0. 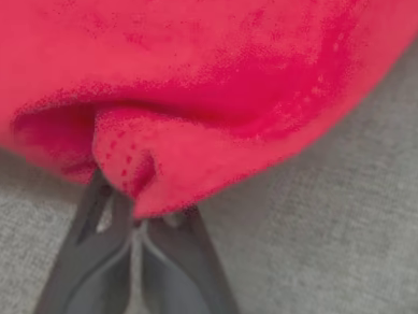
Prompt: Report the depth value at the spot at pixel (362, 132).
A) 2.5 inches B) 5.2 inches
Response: B

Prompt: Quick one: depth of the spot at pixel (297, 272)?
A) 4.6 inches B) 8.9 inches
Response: A

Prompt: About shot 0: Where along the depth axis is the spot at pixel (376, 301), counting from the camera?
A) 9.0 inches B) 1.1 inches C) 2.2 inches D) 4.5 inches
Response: D

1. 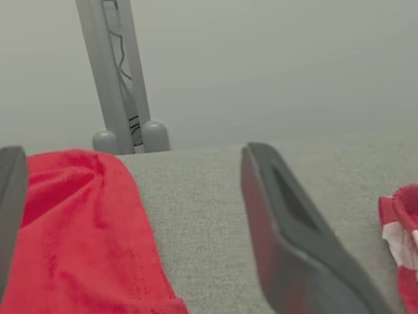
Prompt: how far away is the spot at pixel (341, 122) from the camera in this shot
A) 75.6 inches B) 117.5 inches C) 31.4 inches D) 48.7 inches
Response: C

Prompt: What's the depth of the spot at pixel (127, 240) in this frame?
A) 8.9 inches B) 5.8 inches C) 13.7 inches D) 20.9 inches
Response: C

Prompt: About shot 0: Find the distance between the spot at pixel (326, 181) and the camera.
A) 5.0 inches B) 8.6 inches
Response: A

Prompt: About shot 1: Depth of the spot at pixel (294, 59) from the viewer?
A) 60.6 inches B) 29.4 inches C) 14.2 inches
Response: B

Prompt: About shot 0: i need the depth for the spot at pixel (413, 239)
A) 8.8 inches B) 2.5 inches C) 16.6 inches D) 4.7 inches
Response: D

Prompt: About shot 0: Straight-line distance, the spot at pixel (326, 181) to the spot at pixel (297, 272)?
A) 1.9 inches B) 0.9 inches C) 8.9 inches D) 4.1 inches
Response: B

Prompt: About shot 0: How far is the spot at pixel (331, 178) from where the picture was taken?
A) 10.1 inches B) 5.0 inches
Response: B

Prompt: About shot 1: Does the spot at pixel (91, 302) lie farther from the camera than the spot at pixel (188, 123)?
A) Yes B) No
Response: B

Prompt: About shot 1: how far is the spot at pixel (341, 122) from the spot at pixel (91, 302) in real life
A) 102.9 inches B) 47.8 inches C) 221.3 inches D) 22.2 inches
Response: D

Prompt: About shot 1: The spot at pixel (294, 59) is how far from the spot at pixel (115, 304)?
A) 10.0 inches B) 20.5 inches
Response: B

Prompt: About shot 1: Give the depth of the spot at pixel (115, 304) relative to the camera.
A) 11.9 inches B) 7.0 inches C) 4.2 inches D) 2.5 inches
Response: A

